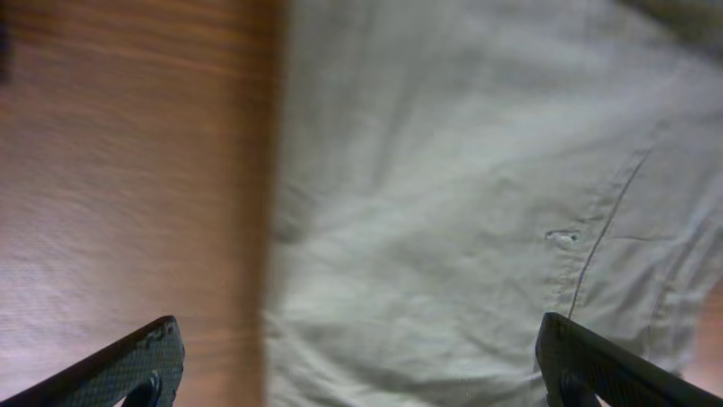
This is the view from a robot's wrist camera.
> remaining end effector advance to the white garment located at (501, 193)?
4.7 inches more.
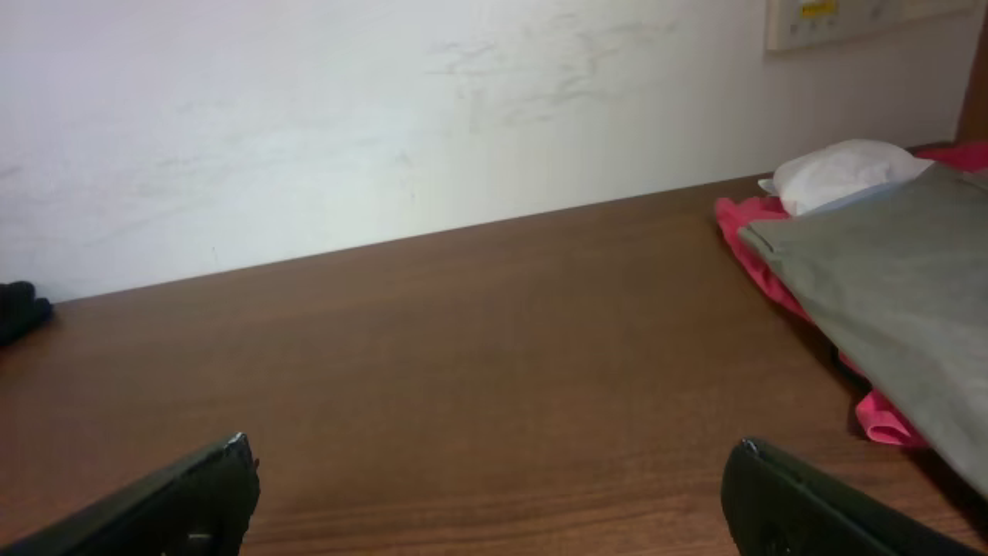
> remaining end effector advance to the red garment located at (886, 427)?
5.6 inches more.
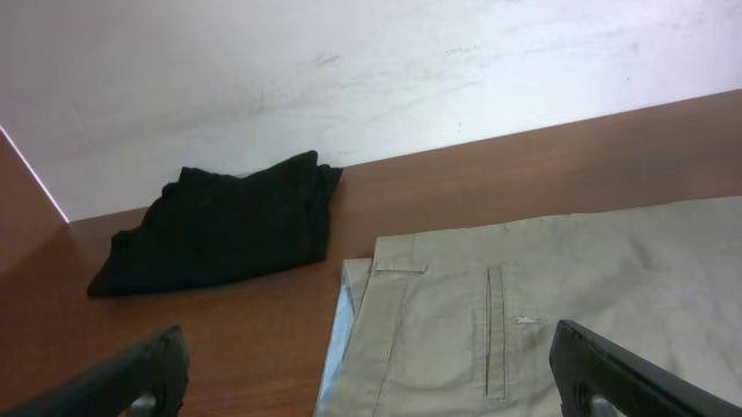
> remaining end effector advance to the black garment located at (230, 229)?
13.8 inches more.
